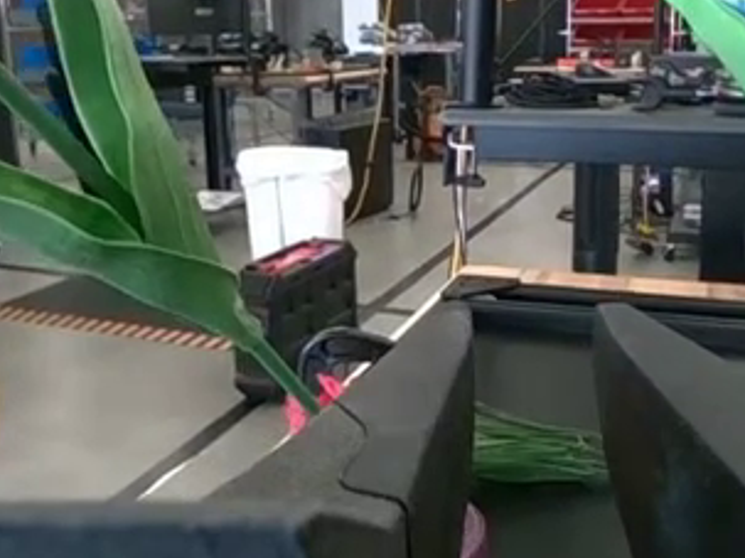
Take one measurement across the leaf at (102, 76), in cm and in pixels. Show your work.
Actual size ~ 1.4 cm
Edges: (72, 90), (138, 61)
Size in pixels = sqrt((138 - 72)**2 + (90 - 61)**2) = 72 px
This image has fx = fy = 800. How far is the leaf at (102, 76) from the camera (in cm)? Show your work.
Distance = focal length * actual size / size in pixels = 800 * 1.4 / 72 = 15.6 cm
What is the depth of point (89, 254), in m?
0.165
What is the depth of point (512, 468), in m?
0.450
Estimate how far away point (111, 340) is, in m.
2.873
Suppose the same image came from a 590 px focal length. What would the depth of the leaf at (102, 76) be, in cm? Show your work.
Distance = focal length * actual size / size in pixels = 590 * 1.4 / 72 = 11.5 cm
